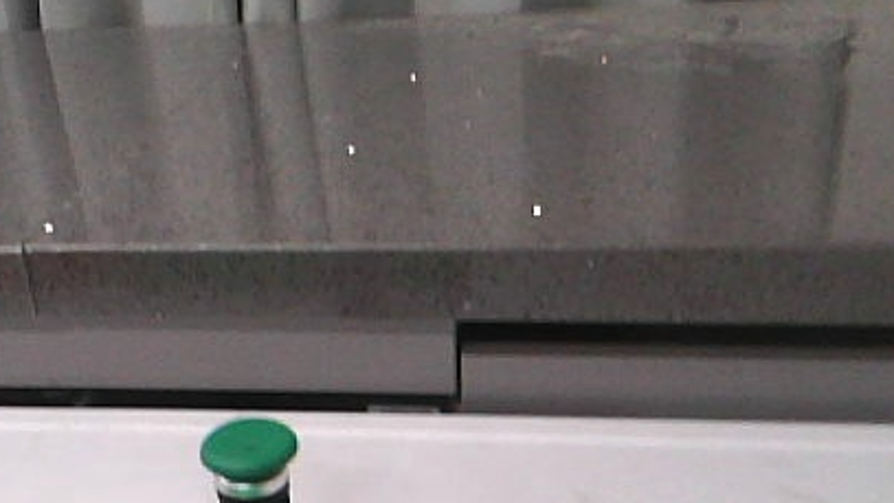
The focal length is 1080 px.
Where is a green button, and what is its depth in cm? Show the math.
Pixel: (249, 449)
Edges: (200, 450), (295, 450)
Apparent size = 295 - 200 = 95 px
Real size: about 3.6 cm
Depth = focal length * real size / apparent size = 1080 * 3.6 / 95 = 40.9 cm
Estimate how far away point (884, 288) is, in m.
0.496
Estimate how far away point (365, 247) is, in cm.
53.3
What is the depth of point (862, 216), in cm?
52.1
